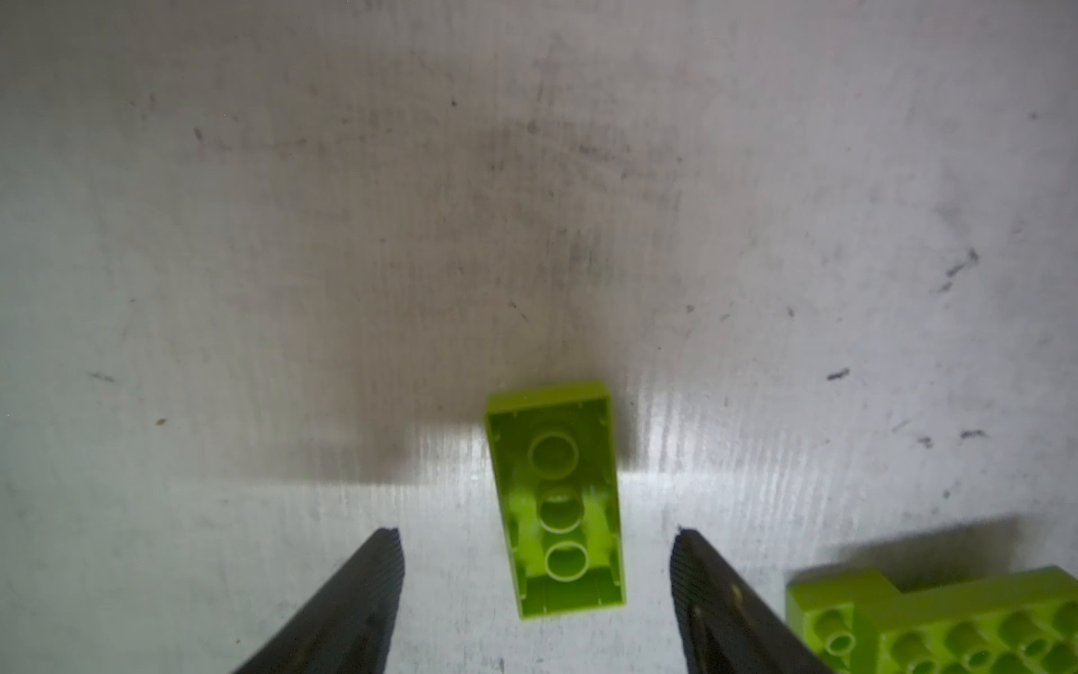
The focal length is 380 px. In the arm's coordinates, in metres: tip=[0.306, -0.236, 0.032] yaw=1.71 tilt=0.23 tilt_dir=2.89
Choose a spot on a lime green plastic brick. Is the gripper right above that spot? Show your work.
Lime green plastic brick: at (553, 502)
Where the gripper would land: (534, 525)
Error right in the picture ≈ 0.005 m
Error up in the picture ≈ 0.007 m
Picture right, in the arm's axes = (cos(yaw), sin(yaw)) = (cos(1.71), sin(1.71)) = (-0.139, 0.990)
Picture up, in the arm's axes = (-sin(yaw), cos(yaw)) = (-0.990, -0.139)
Move = error right × picture right + error up × picture up = 0.005 × (-0.139, 0.990) + 0.007 × (-0.990, -0.139) = (-0.008, 0.004) m
New position = tip + move = (0.306, -0.236) + (-0.008, 0.004) = (0.298, -0.232) m
Length of the move = √((-0.008)² + 0.004²) = 0.009 m
Lined up (within 0.02 m)? 0.009 < 0.02, so yes
